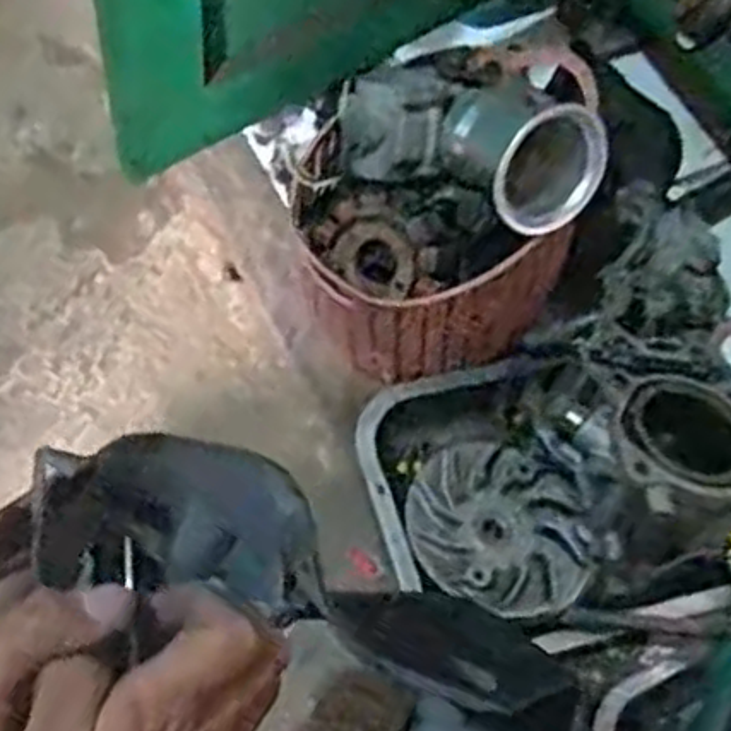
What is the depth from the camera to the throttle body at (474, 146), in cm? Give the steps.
Opposite edges: (348, 95), (602, 181)
Physical span across the line of sight ≈ 15.5 cm
Span in the image = √((602 − 348)² + (181 − 95)²) = 268 px
Focal length ≈ 1060 px
Distance from the camera = focal length × physical span ÷ span in the image = 1060 × 15.5 ÷ 268 = 61.3 cm
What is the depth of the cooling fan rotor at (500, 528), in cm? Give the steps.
Opposite edges: (405, 531), (593, 532)
Physical span across the line of sight ≈ 11.3 cm
Span in the image = √((593 − 405)² + (532 − 531)²) = 188 px
Distance from the camera = focal length × physical span ÷ span in the image = 1060 × 11.3 ÷ 188 = 63.7 cm
